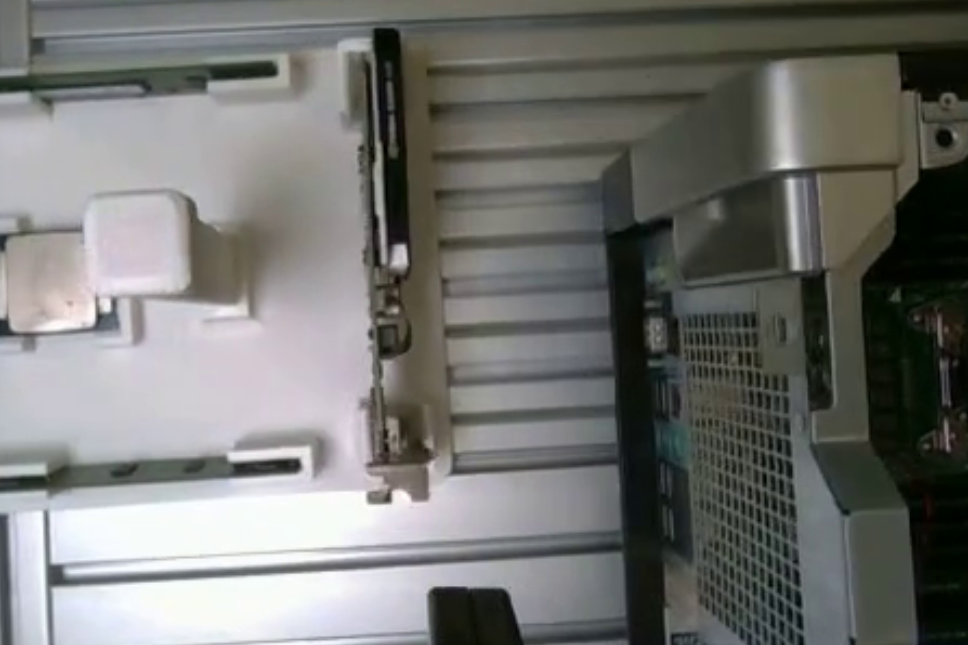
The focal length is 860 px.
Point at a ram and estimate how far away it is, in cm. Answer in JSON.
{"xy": [180, 81], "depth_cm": 36.9}
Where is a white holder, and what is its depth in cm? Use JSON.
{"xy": [278, 392], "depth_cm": 37.6}
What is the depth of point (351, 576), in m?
0.383
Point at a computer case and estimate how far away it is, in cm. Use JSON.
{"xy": [754, 176], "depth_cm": 23.0}
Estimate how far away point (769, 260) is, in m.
0.239
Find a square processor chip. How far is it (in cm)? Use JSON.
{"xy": [50, 284], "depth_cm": 36.3}
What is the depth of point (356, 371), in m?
0.377
